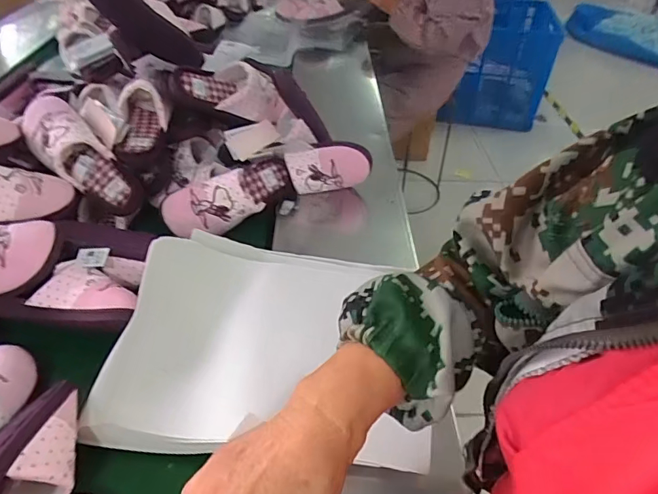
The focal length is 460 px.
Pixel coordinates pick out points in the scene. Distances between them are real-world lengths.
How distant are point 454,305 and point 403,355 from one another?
46 millimetres

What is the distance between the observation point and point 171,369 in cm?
57.6

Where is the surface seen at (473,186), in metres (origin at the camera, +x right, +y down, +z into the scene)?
(0.728, -0.304, 2.326)

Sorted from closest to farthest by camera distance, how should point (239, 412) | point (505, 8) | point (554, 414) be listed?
point (554, 414), point (239, 412), point (505, 8)

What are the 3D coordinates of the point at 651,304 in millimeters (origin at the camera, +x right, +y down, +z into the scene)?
(128, 23, 184)

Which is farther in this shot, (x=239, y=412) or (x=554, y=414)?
(x=239, y=412)

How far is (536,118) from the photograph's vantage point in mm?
2486

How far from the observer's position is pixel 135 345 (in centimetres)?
57.7

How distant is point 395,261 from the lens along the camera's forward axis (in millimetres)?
957

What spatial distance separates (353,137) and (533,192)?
66.53 inches

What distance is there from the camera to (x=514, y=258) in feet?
0.972

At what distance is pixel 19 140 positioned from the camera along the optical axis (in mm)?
769

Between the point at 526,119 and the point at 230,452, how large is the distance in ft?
8.903

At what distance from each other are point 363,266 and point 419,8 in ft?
3.023

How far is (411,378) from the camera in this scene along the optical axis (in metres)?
0.289

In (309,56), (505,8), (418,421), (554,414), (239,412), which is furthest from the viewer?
(505,8)

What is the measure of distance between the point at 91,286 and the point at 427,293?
0.482 metres

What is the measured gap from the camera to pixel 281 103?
2.827 ft

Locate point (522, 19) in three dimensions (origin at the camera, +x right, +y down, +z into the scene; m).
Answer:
(0.895, -1.051, 2.143)

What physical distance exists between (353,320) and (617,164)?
184 mm

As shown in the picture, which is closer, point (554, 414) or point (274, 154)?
point (554, 414)

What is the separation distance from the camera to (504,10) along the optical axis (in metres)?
1.915

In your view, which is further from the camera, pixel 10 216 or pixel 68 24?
pixel 68 24
